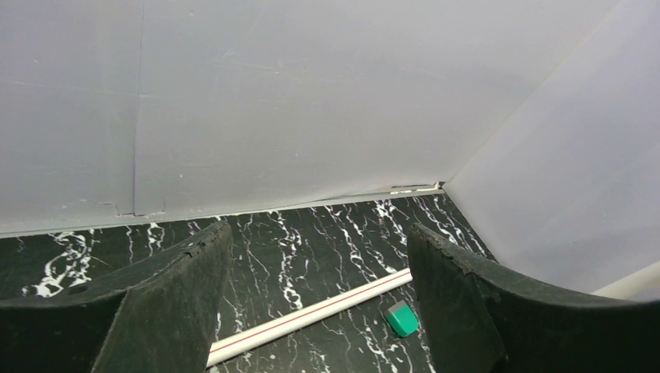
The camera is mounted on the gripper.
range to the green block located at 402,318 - 57 cm
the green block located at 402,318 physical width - 5 cm
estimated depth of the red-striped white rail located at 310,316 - 51 cm
